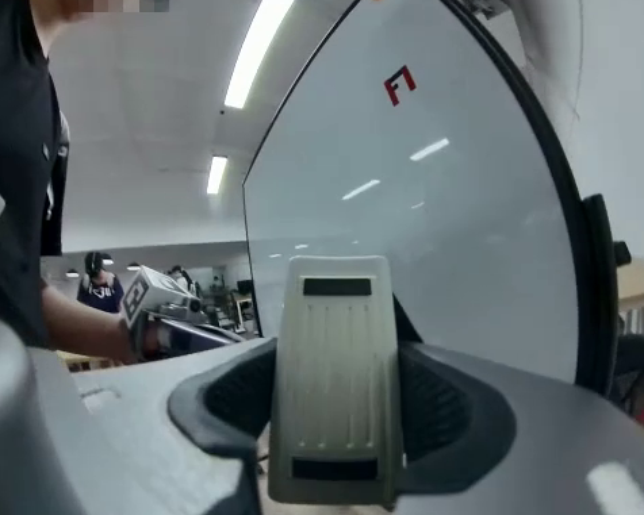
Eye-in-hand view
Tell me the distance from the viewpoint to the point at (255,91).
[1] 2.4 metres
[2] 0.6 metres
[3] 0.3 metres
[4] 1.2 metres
1
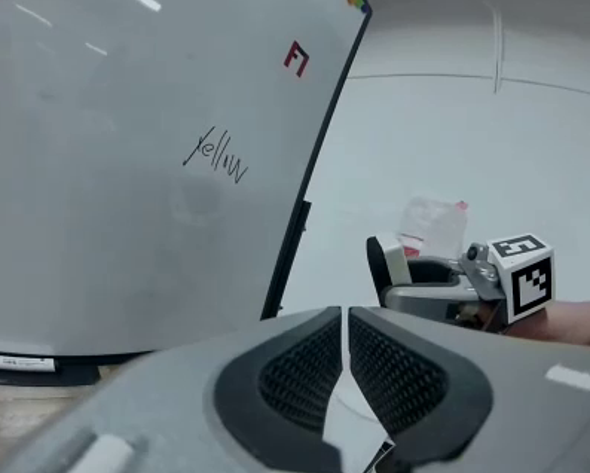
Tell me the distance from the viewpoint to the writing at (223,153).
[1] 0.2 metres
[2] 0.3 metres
2
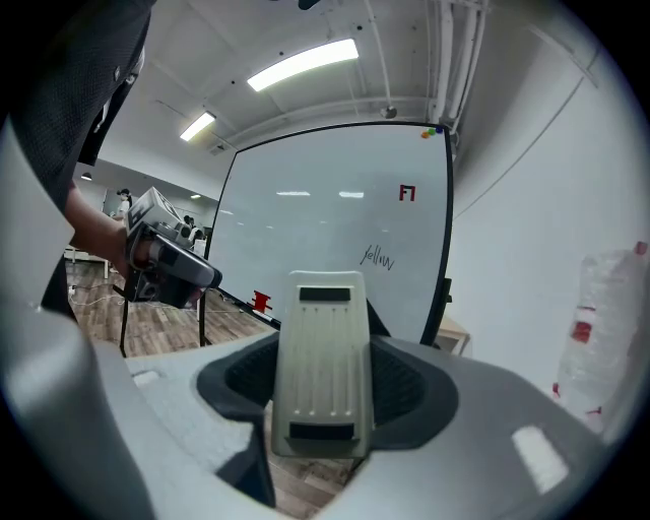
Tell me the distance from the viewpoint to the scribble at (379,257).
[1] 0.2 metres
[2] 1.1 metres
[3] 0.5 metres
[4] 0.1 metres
3
